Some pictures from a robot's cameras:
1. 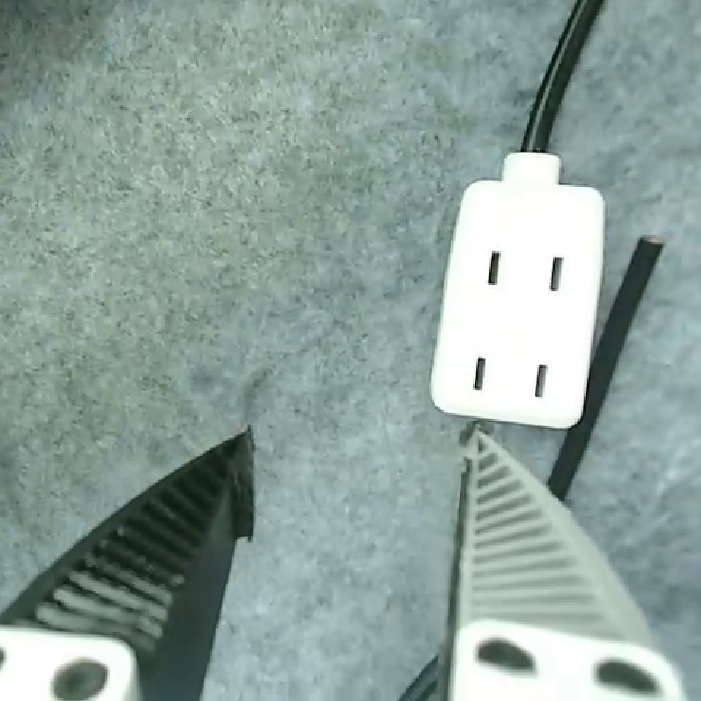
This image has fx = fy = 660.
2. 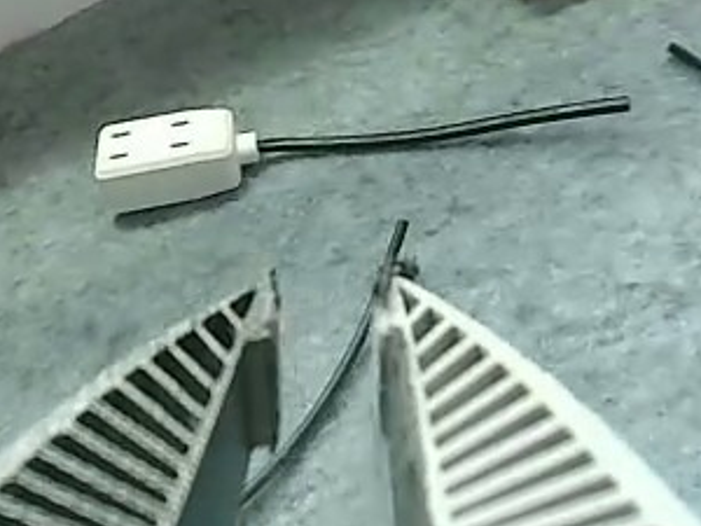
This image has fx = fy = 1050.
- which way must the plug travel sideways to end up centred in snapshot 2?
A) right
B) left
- A)
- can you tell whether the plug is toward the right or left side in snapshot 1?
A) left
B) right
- B)
